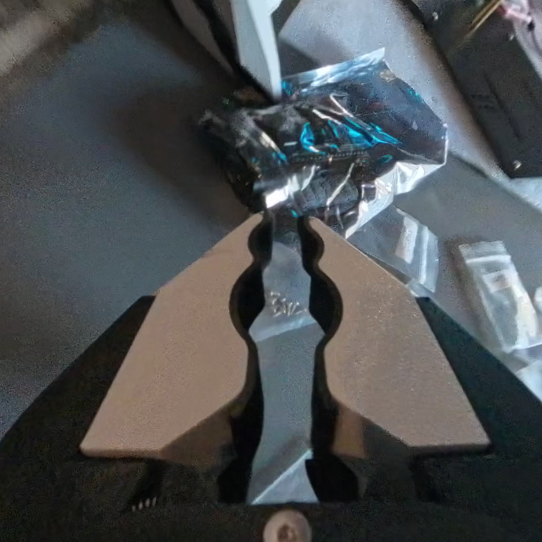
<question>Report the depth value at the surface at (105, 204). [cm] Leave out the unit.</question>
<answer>16.4</answer>
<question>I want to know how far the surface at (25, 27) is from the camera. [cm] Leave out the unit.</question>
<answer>140.4</answer>
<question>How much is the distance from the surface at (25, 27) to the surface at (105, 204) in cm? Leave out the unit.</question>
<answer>166.9</answer>
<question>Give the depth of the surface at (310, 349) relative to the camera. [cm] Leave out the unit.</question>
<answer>17.2</answer>
